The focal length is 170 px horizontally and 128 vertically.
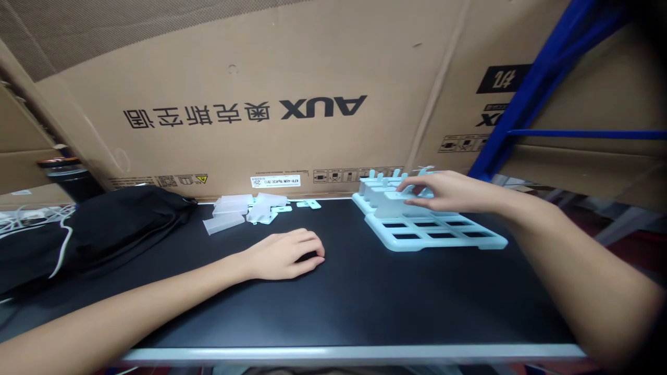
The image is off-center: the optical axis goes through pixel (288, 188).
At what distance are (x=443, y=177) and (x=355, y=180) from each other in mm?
243

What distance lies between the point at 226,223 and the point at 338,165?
0.357 m

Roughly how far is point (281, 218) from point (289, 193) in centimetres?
11.5

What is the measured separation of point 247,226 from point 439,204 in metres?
0.365

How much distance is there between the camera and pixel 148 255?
0.317m

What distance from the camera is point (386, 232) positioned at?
1.052 ft

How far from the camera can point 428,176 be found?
252mm

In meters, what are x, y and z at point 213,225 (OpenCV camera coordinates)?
(-0.171, 0.114, 0.378)

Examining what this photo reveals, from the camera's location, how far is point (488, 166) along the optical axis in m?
0.447

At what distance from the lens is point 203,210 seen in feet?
1.524

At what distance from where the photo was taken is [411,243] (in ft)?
0.973

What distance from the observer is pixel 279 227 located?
1.286 feet

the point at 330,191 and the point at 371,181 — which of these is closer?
the point at 371,181

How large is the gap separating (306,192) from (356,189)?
16.0 centimetres

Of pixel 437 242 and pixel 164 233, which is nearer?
pixel 437 242

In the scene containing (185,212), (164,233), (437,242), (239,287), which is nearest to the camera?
(239,287)

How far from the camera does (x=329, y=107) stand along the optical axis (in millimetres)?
377

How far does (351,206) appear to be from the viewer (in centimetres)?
46.4

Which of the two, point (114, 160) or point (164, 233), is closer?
point (164, 233)

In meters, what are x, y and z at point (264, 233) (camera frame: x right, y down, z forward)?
(-0.053, 0.138, 0.379)

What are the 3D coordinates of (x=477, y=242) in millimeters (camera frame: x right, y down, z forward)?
(333, 125, 290)

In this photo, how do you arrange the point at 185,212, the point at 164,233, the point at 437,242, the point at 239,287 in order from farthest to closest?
the point at 185,212
the point at 164,233
the point at 437,242
the point at 239,287

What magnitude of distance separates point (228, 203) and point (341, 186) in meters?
0.332
